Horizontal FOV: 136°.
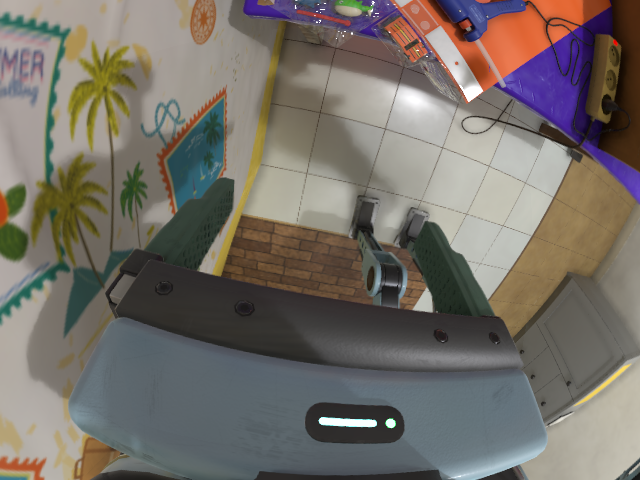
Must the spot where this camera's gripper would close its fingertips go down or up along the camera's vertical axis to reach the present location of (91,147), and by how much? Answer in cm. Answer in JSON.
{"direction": "up", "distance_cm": 5.5}

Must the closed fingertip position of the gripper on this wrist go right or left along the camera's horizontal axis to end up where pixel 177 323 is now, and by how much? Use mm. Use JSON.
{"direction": "left", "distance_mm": 36}

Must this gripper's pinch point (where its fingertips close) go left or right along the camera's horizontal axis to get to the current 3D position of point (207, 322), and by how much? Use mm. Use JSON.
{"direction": "left", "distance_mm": 30}

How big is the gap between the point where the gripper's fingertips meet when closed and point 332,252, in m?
1.068

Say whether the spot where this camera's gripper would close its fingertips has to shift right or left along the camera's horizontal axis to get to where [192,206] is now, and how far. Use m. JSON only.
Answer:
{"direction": "left", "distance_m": 0.062}

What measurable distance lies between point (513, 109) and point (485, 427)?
118.6cm

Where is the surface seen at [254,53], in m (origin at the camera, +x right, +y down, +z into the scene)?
(-0.139, -0.395, 0.467)

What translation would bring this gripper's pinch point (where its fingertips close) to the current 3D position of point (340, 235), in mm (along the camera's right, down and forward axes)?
(83, -5, 1010)

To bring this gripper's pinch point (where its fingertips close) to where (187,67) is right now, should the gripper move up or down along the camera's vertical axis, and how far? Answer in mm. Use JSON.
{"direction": "up", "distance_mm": 189}

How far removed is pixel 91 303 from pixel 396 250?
1.163 metres

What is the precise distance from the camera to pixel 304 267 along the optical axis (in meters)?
1.272

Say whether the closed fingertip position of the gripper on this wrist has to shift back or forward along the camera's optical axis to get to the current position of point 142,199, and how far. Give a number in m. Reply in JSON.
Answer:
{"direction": "forward", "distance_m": 0.089}

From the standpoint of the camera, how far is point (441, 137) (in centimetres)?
89.5

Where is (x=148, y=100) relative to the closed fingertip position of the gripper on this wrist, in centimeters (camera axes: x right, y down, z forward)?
(-17.1, -12.0, 4.8)

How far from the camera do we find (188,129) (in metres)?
0.309

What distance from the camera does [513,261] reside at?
1219mm

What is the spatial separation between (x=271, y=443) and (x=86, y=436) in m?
0.284

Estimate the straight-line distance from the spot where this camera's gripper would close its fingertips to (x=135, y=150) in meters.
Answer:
0.200

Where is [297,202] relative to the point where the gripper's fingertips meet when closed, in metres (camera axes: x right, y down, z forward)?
(-0.096, -0.136, 0.928)

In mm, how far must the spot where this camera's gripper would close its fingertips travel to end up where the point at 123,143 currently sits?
193
